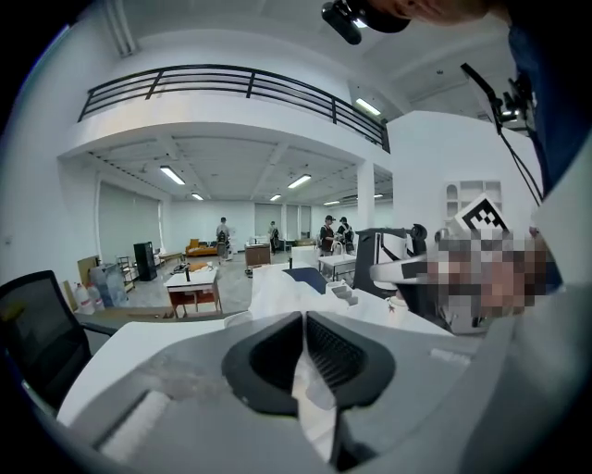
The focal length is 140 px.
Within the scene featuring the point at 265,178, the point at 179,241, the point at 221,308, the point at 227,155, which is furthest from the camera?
the point at 179,241

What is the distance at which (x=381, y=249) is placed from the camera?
174.8 centimetres

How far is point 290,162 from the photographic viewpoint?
289.3 cm

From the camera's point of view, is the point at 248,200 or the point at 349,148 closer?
the point at 349,148

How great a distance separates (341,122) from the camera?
6.739 ft

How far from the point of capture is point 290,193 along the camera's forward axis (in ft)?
16.694

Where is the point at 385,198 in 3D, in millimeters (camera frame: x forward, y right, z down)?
(4477, 3076, -1552)

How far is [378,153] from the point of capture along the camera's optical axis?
231.3 centimetres

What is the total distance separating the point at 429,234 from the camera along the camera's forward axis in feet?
6.435

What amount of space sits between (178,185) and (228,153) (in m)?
2.678

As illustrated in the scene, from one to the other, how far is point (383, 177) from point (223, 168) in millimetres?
4212

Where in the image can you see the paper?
(313, 389)

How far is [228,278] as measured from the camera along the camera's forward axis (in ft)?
10.838

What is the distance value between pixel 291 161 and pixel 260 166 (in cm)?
76.1

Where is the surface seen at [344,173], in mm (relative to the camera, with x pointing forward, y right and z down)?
(3284, 1139, -1743)

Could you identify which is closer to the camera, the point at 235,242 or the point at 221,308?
the point at 221,308

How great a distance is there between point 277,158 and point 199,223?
14.170 ft

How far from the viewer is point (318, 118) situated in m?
1.673
